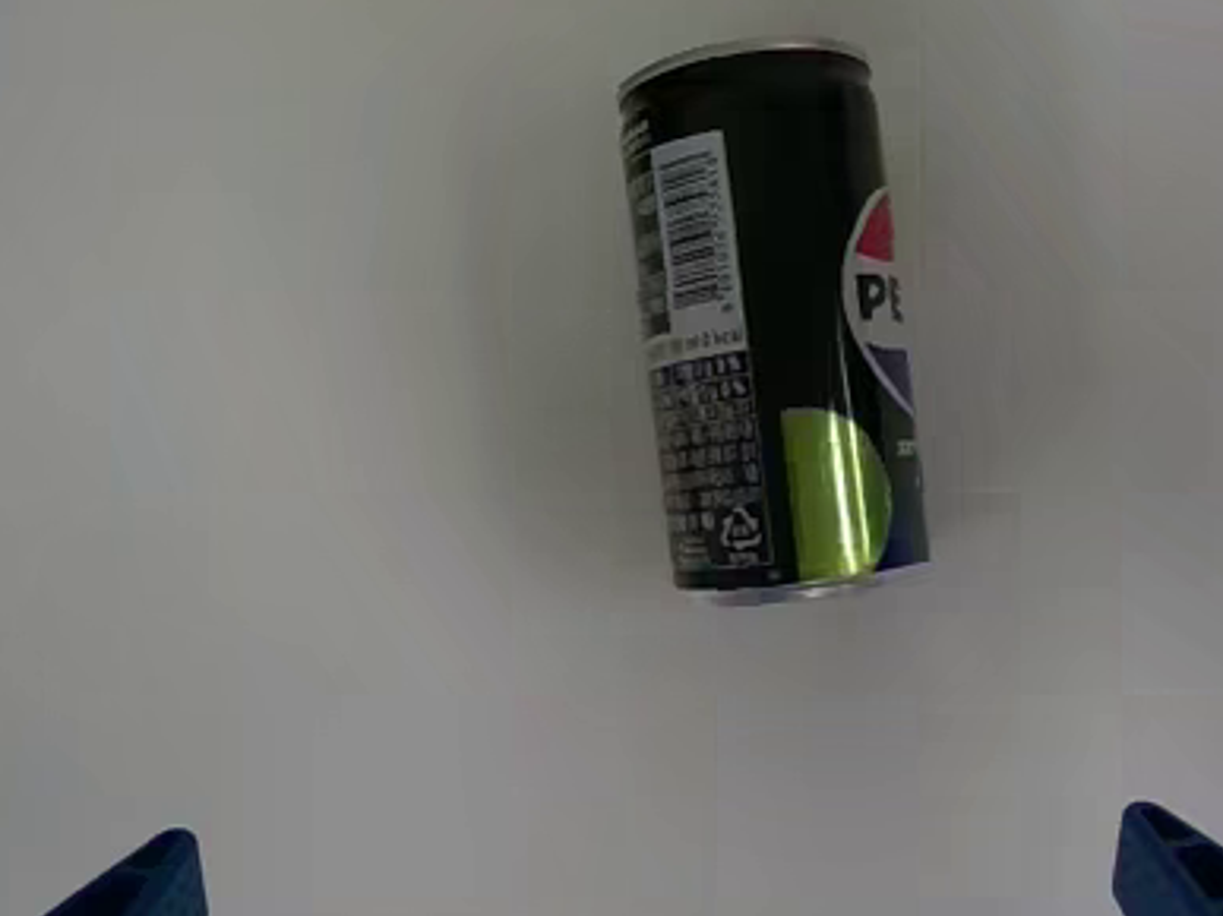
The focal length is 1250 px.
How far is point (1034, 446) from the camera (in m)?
0.267
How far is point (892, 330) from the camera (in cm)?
23.8
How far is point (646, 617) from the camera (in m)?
0.289
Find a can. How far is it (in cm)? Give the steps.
Pixel: (775, 336)
Edge pixels: (738, 42), (807, 596)
Span in pixels = √((807 − 738)² + (596 − 42)²) = 558 px
Actual span ≈ 10.3 cm
Distance = focal length × actual span / span in pixels = 1250 × 10.3 / 558 = 23.1 cm
